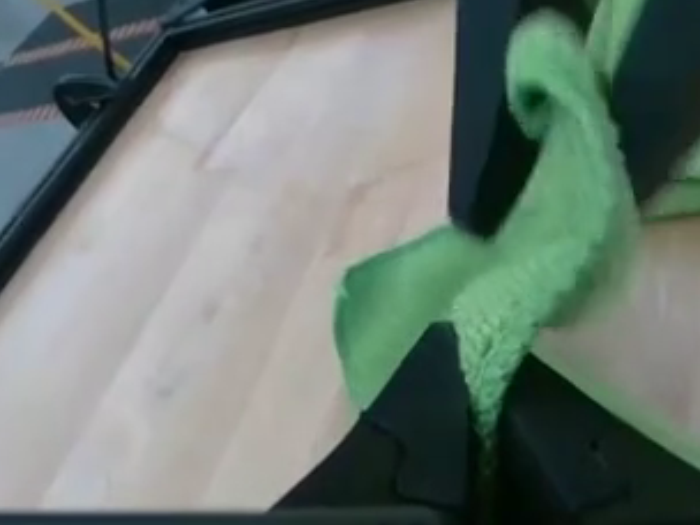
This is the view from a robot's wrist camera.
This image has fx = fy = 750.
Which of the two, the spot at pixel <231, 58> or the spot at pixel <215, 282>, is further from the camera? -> I'd go with the spot at pixel <231, 58>.
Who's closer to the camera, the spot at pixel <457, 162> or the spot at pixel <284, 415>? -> That would be the spot at pixel <457, 162>.
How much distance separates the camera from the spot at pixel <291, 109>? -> Looks like 0.496 meters.
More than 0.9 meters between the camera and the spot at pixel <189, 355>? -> nope
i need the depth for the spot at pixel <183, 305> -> It's about 0.412 meters away.
